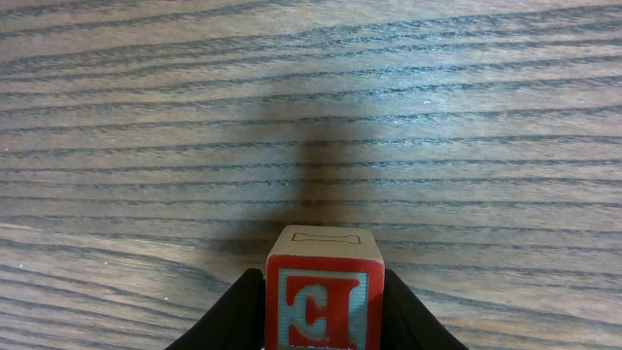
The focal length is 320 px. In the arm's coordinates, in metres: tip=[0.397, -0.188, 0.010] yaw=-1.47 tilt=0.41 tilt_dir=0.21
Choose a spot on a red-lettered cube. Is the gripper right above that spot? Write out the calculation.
Red-lettered cube: at (325, 280)
Going straight down, the gripper lands at: (308, 287)
Gap right in the picture ≈ 0.005 m
Gap up in the picture ≈ 0.009 m
Picture right, in the arm's axes = (cos(yaw), sin(yaw)) = (cos(-1.47), sin(-1.47)) = (0.101, -0.995)
Picture up, in the arm's axes = (-sin(yaw), cos(yaw)) = (0.995, 0.101)
Move = gap right × picture right + gap up × picture up = 0.005 × (0.101, -0.995) + 0.009 × (0.995, 0.101) = (0.009, -0.004) m
Target = tip + move = (0.397, -0.188) + (0.009, -0.004) = (0.406, -0.192) m
Length of the move = √(0.009² + (-0.004)²) = 0.010 m
Lined up (within 0.02 m)? 0.010 < 0.02, so yes
